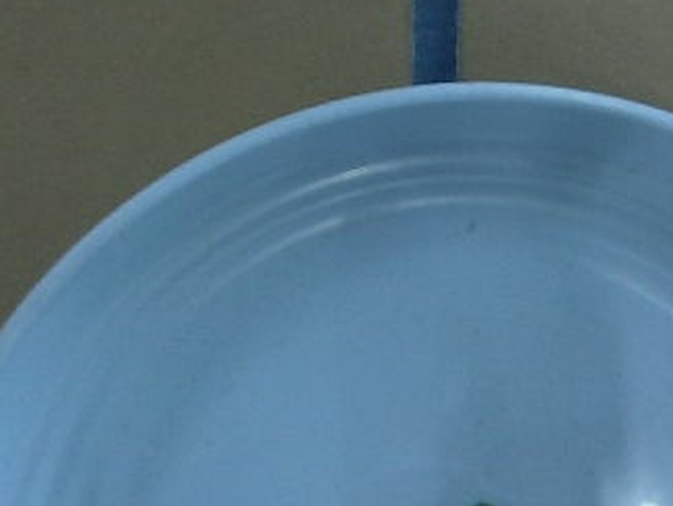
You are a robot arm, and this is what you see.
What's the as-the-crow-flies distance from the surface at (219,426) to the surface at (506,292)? 6.1cm
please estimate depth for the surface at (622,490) 18.6cm
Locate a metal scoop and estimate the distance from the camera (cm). not in this picture
